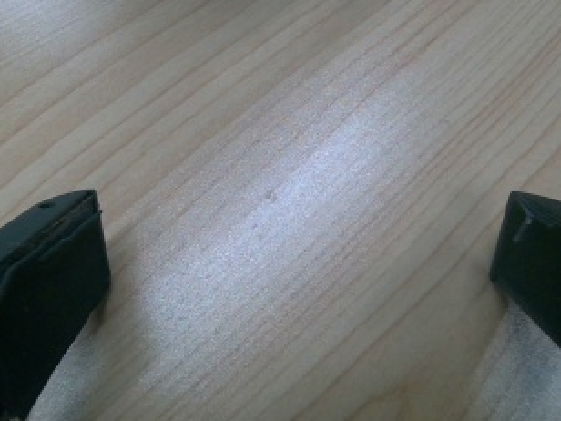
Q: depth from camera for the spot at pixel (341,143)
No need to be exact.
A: 4 inches.
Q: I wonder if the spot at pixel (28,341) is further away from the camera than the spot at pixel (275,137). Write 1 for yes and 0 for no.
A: 0
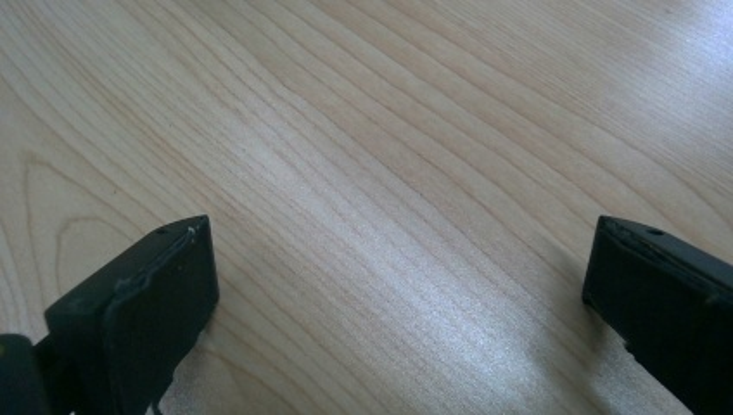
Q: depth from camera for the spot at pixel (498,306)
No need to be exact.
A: 4 inches.
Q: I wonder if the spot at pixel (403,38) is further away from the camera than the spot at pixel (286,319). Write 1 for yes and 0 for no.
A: 1
